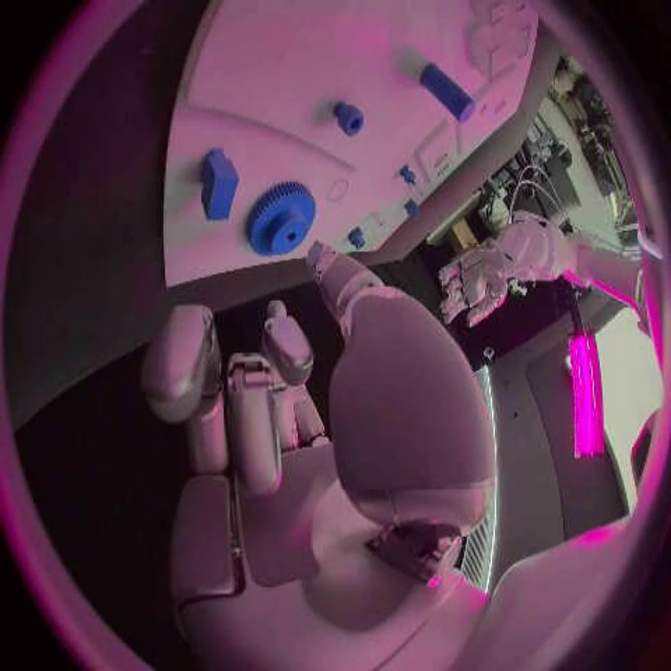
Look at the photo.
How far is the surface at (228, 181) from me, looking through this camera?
Its depth is about 6.9 centimeters.
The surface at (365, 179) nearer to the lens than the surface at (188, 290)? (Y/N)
N
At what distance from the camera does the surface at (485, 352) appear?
Its depth is about 240.9 centimeters.
